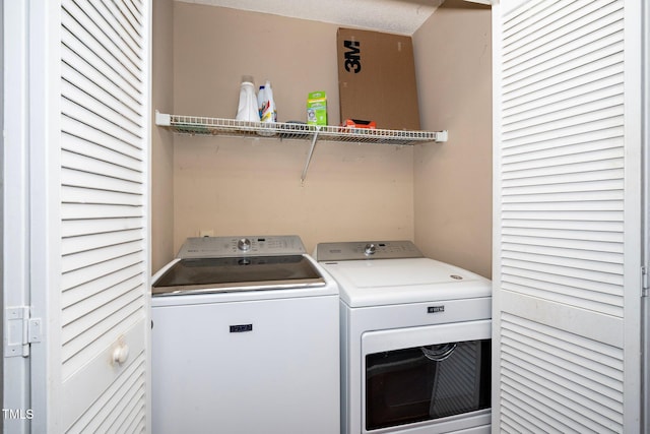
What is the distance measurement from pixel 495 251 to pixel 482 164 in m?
0.63

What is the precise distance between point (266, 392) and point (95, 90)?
129 cm

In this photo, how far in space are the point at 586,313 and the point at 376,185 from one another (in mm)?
1603

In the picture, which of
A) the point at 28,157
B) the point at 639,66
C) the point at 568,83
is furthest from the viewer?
the point at 568,83

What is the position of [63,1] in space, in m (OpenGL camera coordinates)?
(-0.60, 0.49, -0.69)

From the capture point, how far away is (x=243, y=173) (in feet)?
7.16

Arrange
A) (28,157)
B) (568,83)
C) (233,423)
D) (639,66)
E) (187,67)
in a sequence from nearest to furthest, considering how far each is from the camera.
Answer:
(28,157) < (639,66) < (568,83) < (233,423) < (187,67)

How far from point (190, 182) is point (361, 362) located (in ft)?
5.29

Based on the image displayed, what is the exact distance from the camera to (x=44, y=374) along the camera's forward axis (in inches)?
25.7

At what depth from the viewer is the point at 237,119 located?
1909mm

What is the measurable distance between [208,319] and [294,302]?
37 centimetres

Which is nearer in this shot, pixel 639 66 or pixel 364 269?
pixel 639 66

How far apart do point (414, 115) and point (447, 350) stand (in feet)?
5.43

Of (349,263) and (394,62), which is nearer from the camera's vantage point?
(349,263)

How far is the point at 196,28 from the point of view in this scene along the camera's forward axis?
2.11 m

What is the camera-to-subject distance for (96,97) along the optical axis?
828 millimetres

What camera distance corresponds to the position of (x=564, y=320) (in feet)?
3.65

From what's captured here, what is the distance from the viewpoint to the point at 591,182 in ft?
3.35

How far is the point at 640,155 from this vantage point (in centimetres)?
88

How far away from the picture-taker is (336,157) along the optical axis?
92.6 inches

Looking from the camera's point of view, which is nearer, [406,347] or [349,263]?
[406,347]

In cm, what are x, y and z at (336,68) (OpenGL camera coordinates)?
(9, 117, -236)

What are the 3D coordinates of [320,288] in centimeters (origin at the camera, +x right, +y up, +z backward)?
(-2, -33, -139)
